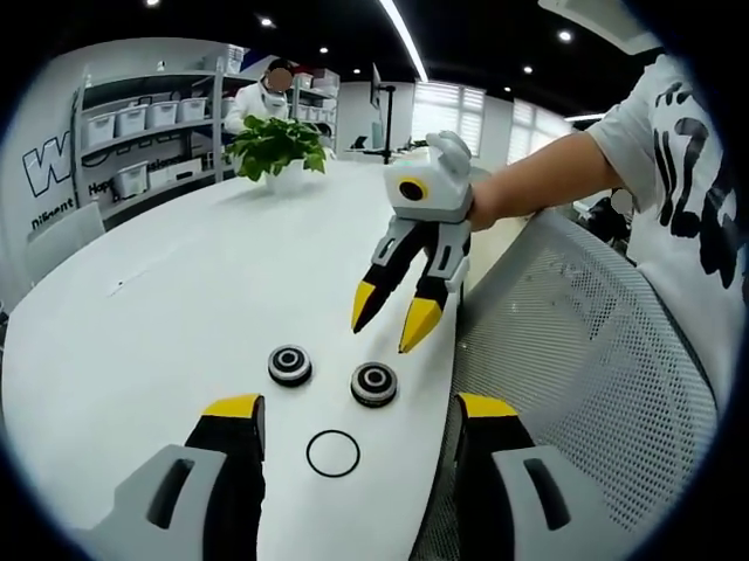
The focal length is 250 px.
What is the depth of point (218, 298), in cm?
31.3
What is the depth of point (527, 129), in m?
3.691
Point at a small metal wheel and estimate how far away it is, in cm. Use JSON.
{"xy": [372, 380], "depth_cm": 21.2}
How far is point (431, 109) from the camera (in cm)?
429.5
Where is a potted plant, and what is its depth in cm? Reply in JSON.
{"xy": [279, 149], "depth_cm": 69.2}
